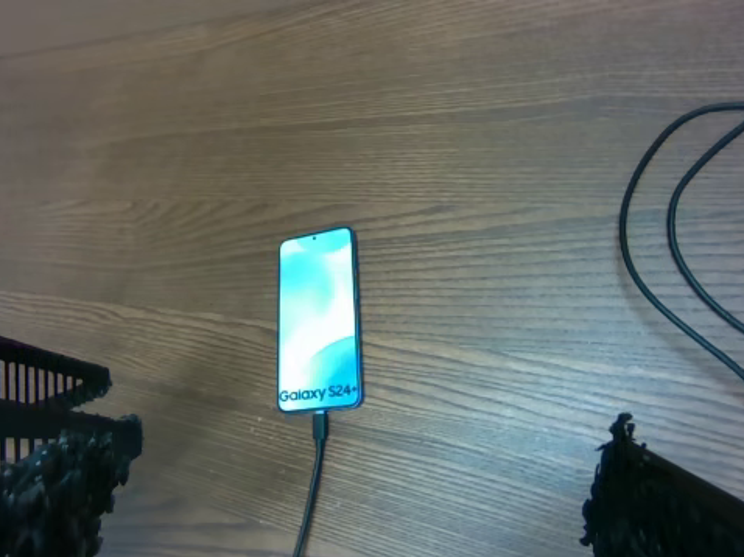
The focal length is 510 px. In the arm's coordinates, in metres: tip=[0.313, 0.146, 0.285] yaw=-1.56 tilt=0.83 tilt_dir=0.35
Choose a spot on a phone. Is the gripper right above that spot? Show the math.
Phone: pixel (319, 355)
Where the gripper would land: (500, 459)
Error right in the image ≈ -0.139 m
Error up in the image ≈ 0.083 m
Image right, in the arm's axes = (cos(yaw), sin(yaw)) = (cos(-1.56), sin(-1.56)) = (0.011, -1.000)
Image up, in the arm's axes = (-sin(yaw), cos(yaw)) = (1.000, 0.011)
Move = error right × image right + error up × image up = -0.139 × (0.011, -1.000) + 0.083 × (1.000, 0.011) = (0.081, 0.140) m
New position = tip + move = (0.313, 0.146) + (0.081, 0.140) = (0.394, 0.286) m
Distance to move = √(0.081² + 0.140²) = 0.162 m
Lined up (within 0.02 m)? 0.162 ≥ 0.02, so no
